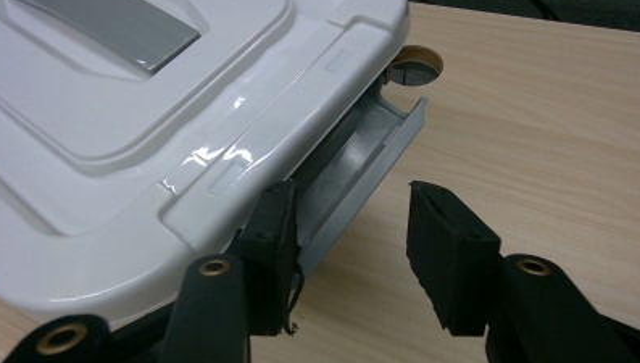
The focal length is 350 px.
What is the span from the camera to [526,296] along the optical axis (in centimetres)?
6.0

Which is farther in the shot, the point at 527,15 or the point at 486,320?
the point at 527,15

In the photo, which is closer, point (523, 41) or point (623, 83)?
point (623, 83)

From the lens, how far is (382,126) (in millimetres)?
136

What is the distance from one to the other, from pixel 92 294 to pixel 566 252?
0.749 feet

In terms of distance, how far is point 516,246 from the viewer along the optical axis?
204mm

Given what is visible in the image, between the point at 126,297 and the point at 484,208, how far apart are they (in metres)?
0.204

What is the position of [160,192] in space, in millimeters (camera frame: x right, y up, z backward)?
(-40, -3, -88)

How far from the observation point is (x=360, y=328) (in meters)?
0.193

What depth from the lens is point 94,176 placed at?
0.119 meters

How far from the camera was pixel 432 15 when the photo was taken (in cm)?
32.1

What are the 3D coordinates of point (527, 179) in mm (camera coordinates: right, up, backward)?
(135, 1, -225)

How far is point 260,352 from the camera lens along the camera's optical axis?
193 mm

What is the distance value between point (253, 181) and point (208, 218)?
14 mm

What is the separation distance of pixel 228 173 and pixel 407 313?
0.145 metres

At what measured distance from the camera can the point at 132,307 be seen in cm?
7.7

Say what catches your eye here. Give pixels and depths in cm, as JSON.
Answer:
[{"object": "grey side latch", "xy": [369, 154], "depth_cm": 12.2}, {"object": "lid", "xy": [145, 113], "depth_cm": 12.6}]
